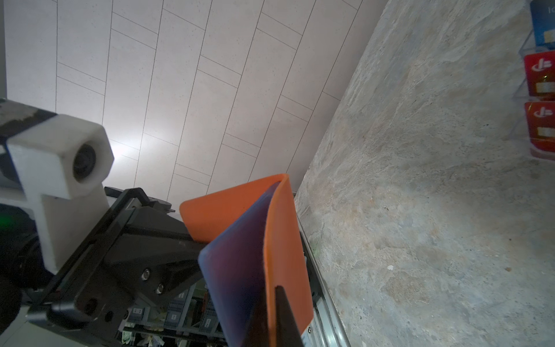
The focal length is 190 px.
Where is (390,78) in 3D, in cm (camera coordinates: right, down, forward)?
(25.3, -21.0, 40.2)

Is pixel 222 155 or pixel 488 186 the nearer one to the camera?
pixel 488 186

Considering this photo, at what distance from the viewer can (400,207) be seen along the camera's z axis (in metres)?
0.291

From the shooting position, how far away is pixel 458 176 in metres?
0.233

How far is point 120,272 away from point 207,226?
60 millimetres

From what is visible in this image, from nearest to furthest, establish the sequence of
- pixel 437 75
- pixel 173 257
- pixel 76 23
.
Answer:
pixel 173 257 → pixel 437 75 → pixel 76 23

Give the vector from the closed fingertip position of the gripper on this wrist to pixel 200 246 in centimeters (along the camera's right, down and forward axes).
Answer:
(-4.6, -1.2, 4.2)

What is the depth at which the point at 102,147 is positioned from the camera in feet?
0.374

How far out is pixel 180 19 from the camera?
544 mm

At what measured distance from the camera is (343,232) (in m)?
0.394

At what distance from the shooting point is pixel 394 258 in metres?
0.276

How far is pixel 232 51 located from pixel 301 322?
0.662m

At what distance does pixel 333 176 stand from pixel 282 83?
33.4cm

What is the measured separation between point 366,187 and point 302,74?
42.0 centimetres

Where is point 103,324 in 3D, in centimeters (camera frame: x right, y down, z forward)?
(-10.6, 8.2, 12.5)

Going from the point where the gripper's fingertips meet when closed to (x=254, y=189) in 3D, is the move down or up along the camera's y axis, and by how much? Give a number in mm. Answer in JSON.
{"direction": "up", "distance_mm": 49}

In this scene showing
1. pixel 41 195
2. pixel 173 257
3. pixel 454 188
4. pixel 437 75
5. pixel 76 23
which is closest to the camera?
pixel 41 195

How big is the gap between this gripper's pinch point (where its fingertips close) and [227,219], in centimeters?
5.3

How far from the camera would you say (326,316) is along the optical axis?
364mm

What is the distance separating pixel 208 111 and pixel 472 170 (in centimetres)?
63.2

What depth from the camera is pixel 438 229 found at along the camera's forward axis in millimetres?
235

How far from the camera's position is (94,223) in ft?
0.450

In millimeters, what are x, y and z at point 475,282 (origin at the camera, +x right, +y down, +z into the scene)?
(205, 87, 190)

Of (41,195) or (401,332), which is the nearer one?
(41,195)

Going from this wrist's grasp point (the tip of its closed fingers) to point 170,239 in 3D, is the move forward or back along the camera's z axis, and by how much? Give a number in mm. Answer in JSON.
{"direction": "forward", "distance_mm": 41}

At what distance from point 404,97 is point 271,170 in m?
0.452

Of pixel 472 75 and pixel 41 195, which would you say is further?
pixel 472 75
